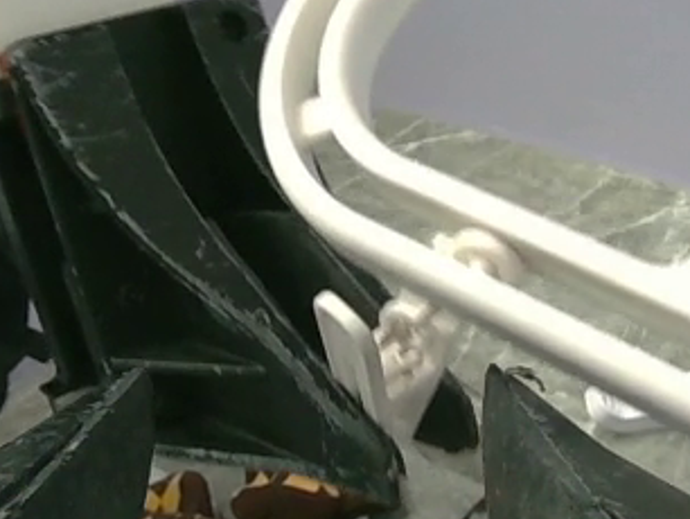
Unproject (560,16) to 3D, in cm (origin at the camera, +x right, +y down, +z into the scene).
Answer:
(17.8, -20.0, 73.8)

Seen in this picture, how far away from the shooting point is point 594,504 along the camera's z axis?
88 millimetres

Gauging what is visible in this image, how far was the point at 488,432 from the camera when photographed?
0.441 feet

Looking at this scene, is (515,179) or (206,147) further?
(515,179)

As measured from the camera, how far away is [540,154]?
84.6 cm

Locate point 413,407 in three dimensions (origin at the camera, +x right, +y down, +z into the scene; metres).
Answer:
(0.014, 0.029, 0.175)

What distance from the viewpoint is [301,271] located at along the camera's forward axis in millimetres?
198

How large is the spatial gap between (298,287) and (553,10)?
0.611 m

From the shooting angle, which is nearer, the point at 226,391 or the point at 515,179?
the point at 226,391

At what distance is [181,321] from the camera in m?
0.208

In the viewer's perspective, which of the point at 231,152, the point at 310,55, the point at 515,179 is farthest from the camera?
the point at 515,179

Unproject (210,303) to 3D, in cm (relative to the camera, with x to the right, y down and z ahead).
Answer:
(-2.8, 0.9, 18.8)

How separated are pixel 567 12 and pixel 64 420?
690 millimetres

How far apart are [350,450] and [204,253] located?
0.170ft

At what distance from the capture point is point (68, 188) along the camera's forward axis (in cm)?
20.2

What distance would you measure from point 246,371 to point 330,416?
25 millimetres

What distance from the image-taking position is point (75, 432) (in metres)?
0.112

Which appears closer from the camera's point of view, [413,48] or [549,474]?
[549,474]

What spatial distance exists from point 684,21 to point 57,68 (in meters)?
0.576

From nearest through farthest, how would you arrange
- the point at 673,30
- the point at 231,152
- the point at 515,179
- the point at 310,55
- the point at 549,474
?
the point at 549,474
the point at 310,55
the point at 231,152
the point at 673,30
the point at 515,179

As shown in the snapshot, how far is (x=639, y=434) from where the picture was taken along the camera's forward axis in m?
0.606

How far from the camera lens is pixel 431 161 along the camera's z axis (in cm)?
89.0

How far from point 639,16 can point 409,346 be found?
0.592 m
